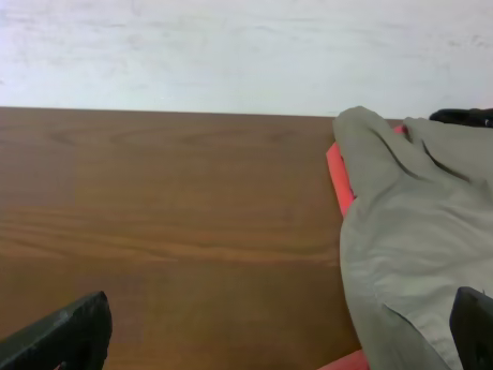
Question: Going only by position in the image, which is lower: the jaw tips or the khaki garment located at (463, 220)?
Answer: the jaw tips

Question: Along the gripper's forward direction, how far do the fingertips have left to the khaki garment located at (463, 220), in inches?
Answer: 9.1 in

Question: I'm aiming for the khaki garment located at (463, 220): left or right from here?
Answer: right

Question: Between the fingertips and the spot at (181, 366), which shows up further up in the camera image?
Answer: the fingertips

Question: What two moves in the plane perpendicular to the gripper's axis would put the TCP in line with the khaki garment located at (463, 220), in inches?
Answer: right: 7.2 in, down: 3.8 in

